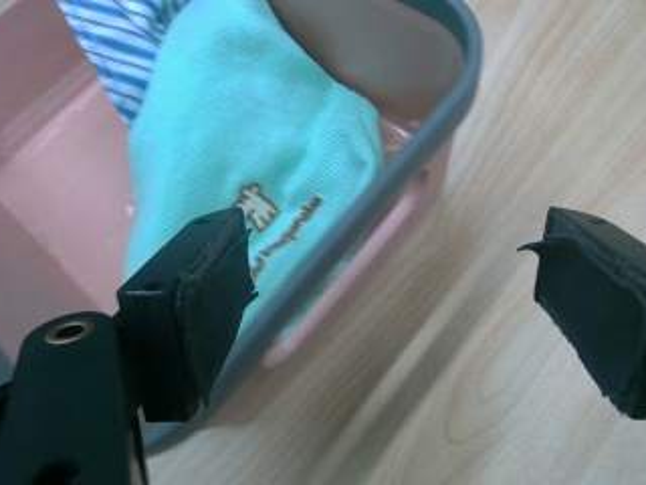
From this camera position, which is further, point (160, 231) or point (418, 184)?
point (160, 231)

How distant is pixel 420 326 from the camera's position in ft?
0.651

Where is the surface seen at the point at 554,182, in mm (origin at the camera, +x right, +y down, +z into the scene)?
(115, -30, 208)

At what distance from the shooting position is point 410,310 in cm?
20.2

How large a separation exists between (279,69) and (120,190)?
119 mm

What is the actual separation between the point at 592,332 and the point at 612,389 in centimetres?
1.1

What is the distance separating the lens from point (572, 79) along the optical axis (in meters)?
0.227

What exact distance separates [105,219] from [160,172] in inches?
3.10

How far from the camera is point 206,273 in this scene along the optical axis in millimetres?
82

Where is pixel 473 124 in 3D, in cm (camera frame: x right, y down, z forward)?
(8.2, -6.4, 23.0)

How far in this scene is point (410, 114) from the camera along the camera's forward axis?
21.9 cm

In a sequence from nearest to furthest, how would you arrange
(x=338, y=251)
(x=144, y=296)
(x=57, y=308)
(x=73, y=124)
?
(x=144, y=296) → (x=338, y=251) → (x=57, y=308) → (x=73, y=124)

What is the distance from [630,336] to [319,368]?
0.149 m

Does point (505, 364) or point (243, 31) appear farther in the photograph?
point (243, 31)

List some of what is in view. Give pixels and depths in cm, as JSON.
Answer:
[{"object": "mint-green cloth", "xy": [239, 142], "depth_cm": 20.8}, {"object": "striped cloth", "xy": [128, 39], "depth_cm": 20.8}]

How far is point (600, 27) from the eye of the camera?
23.6 centimetres

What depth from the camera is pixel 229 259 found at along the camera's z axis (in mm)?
94

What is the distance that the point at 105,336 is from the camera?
0.232 ft
